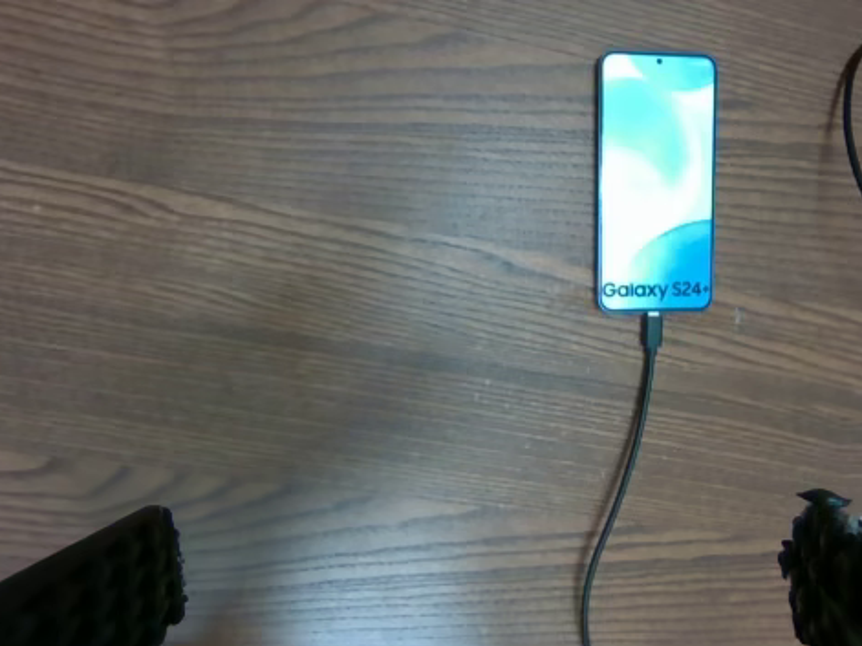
Question: right shift needed to reach the phone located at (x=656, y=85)? Return a boolean.
Answer: True

Question: In the gripper frame, how far must I translate up or down so I'm aligned with the phone?
Answer: 0.048 meters up

Question: Teleop check — nudging the hand 0.5 meters forward, would it still be short of the phone? Return a boolean.
Answer: False

